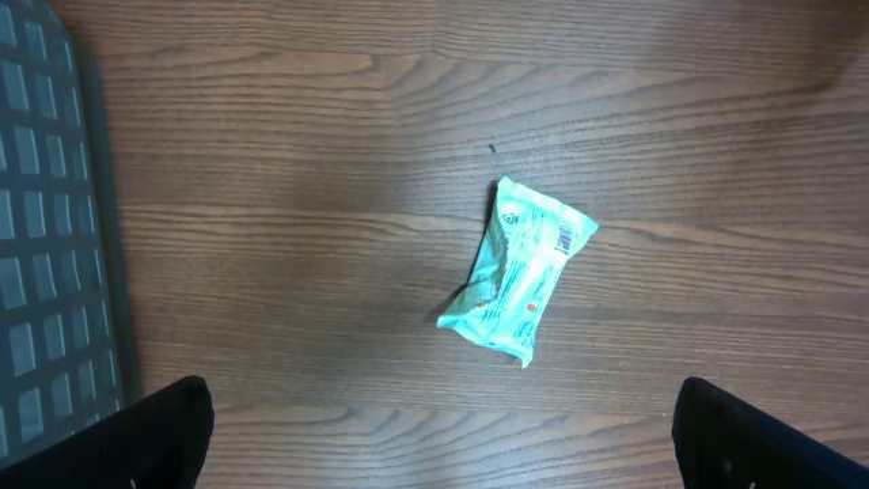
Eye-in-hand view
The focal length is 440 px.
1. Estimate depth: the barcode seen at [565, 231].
around 32.9 cm
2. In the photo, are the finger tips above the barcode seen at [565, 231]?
no
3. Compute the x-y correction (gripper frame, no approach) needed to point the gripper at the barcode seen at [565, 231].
right by 9.6 cm, then down by 6.3 cm
